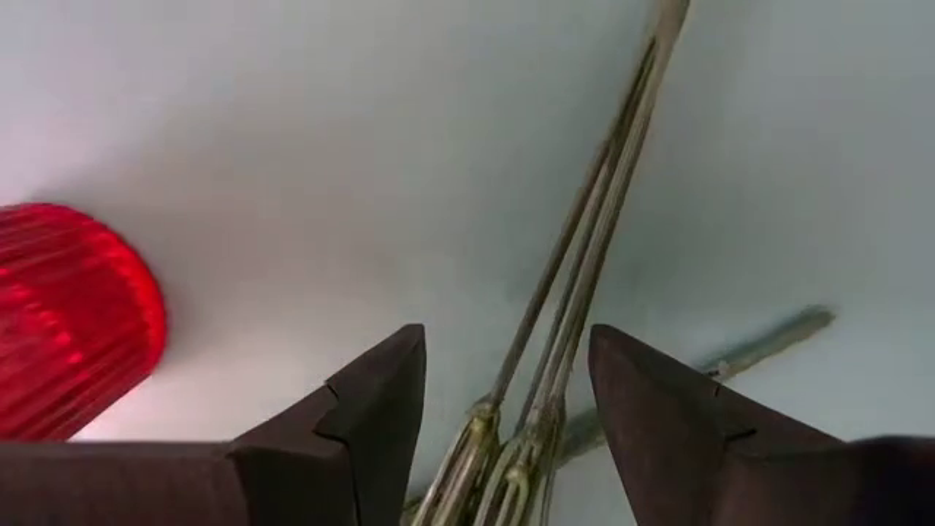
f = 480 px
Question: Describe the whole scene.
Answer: Two dark gripper jaws reach in from the bottom edge, with a bundle of thin brownish stems between them running up toward the top of the view. Another stem-like piece lies at an angle behind the right jaw, and a shiny red ribbed object with a rounded end sits at the left. The background is a plain, pale grey surface.

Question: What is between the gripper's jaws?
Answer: A bundle of thin brownish stems

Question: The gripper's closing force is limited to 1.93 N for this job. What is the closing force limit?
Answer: The closing force limit is 1.93 N.

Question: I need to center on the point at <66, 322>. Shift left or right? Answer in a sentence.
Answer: In this image, the point at <66, 322> sits on the gripper's left.

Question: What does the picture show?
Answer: A dark two-fingered gripper is positioned around thin dried-looking stems on a pale surface, with a shiny red ribbed object to the left.

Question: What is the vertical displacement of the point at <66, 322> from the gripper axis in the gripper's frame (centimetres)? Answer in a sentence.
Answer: Relative to where the jaws point in the wrist view, the point at <66, 322> is 0.5 cm up.

